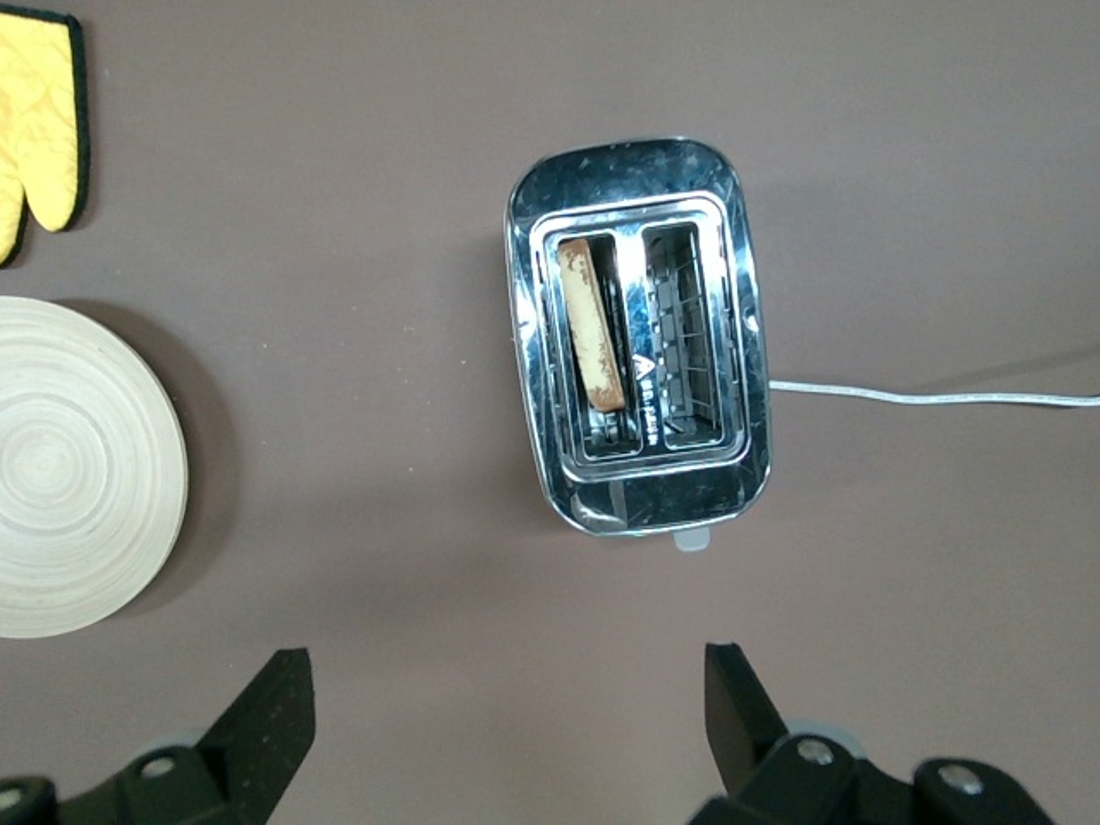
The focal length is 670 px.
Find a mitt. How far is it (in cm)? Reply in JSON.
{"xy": [36, 112], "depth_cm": 56.6}
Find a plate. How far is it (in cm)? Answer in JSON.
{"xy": [76, 463], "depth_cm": 59.7}
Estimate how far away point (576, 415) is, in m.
0.43
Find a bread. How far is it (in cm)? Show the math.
Location: (590, 322)
Endpoints: (568, 240), (608, 411)
Apparent span = √((608 - 568)² + (411 - 240)²) = 176 px
Physical span ≈ 10.8 cm
Distance from the camera = focal length × physical span / apparent span = 670 × 10.8 / 176 = 41.1 cm
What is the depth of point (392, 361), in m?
0.60
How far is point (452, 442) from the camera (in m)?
0.61
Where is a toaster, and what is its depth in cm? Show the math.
Location: (636, 380)
Endpoints: (614, 145), (663, 532)
Apparent span = √((663 - 614)² + (532 - 145)²) = 390 px
Physical span ≈ 24.5 cm
Distance from the camera = focal length × physical span / apparent span = 670 × 24.5 / 390 = 42.1 cm
